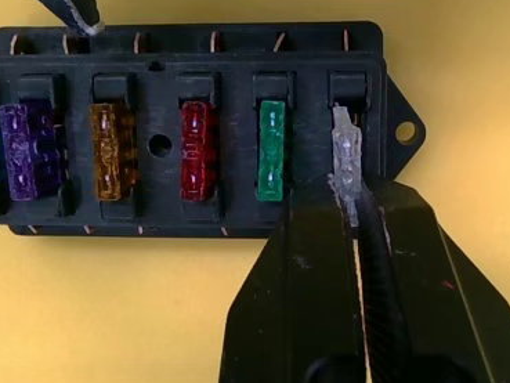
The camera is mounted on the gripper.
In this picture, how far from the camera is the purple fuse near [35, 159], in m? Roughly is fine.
~0.11m

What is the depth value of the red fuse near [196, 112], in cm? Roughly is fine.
~11cm

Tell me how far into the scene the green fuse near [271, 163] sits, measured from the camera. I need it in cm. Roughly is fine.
~11cm

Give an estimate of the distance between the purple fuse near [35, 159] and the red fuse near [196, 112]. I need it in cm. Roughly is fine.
~4cm

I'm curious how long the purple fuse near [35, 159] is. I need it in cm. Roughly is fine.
~2cm

